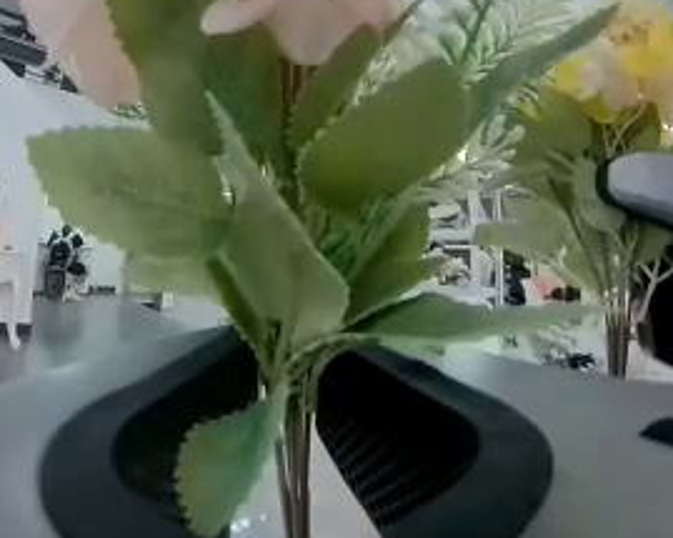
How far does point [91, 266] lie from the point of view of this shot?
Roughly 4.62 m
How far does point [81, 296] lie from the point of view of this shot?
Roughly 4.46 m
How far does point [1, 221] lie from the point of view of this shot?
Roughly 2.27 m
